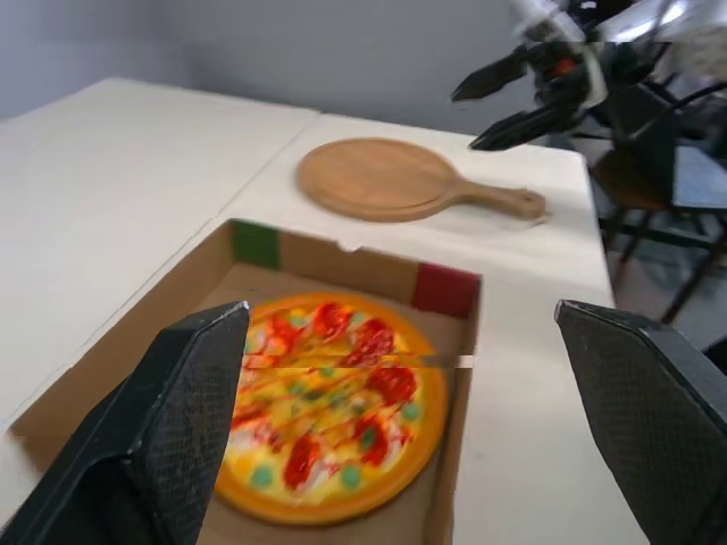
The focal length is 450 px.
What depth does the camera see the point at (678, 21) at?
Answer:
Roughly 33.5 cm.
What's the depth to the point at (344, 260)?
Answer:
It's about 35.7 cm away.
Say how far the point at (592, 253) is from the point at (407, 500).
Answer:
They're about 31.9 cm apart.
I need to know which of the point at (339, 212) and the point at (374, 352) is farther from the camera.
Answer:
The point at (339, 212) is the farther one.
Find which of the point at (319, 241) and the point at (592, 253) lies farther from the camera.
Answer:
The point at (592, 253) is farther.
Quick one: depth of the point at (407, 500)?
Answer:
Its depth is about 24.3 cm.
